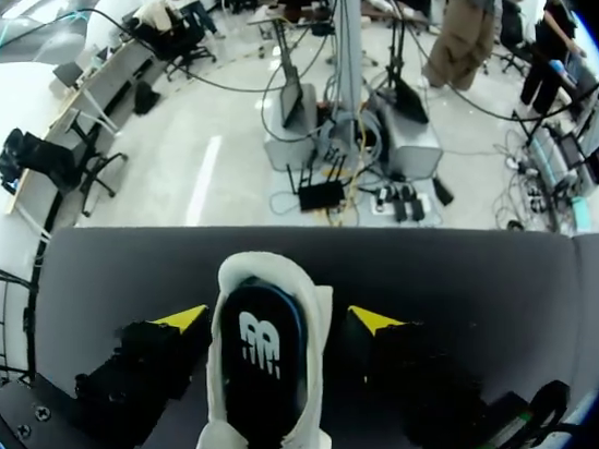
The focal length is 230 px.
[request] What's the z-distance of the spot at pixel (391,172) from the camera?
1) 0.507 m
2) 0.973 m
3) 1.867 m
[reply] 2) 0.973 m
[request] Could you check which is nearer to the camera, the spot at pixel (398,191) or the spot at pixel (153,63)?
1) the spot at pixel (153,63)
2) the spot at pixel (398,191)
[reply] 2) the spot at pixel (398,191)
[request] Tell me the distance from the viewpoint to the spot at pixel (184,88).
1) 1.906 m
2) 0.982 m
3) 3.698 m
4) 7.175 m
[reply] 1) 1.906 m
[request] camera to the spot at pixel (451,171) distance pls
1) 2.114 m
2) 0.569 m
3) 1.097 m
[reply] 3) 1.097 m
